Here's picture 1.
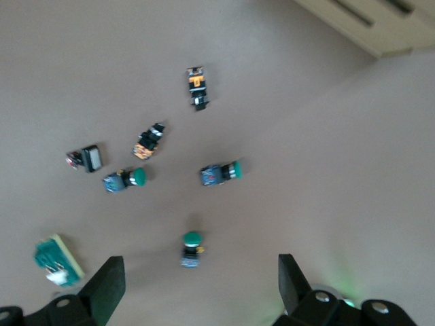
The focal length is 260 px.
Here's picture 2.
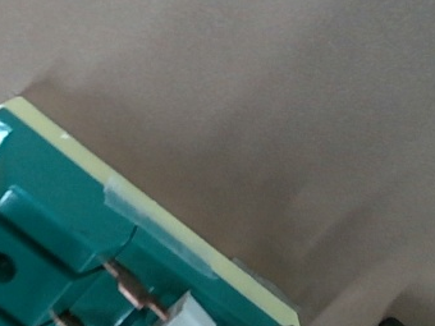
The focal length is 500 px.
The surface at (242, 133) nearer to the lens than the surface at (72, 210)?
no
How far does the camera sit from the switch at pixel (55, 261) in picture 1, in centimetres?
approx. 57.6 cm
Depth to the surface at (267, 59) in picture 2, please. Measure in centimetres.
approx. 15.3 cm
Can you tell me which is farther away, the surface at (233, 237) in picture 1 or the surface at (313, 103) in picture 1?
the surface at (233, 237) in picture 1
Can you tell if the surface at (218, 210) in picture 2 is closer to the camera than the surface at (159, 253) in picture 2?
no
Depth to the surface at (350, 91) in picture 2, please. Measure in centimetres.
approx. 15.6 cm
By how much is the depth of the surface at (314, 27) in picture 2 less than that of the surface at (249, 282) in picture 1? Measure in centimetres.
49.6 cm
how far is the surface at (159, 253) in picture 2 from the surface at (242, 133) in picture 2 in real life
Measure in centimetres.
approx. 4.7 cm
